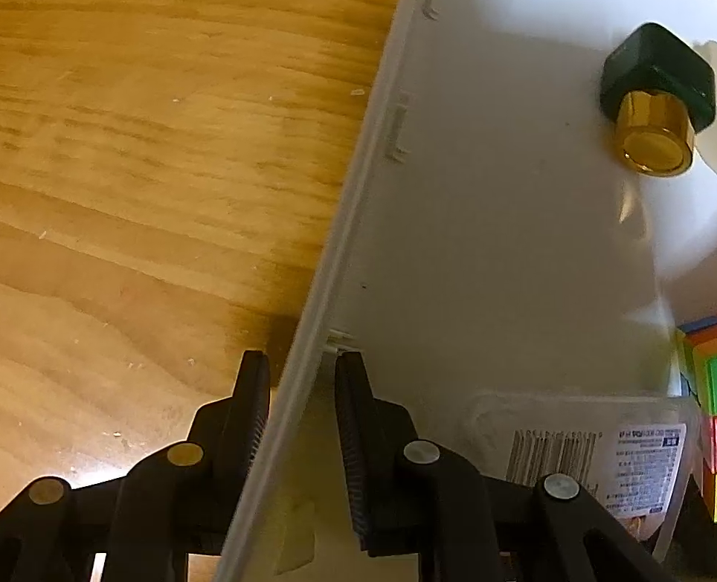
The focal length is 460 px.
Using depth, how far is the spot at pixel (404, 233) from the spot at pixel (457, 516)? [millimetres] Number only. 101
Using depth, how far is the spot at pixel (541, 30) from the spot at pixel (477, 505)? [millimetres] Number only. 183
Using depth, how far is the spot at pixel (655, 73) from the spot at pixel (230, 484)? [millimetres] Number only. 180
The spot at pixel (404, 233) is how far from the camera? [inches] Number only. 6.0
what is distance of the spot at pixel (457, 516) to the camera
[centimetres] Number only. 7.2
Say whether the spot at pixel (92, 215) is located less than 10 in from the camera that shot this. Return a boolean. True
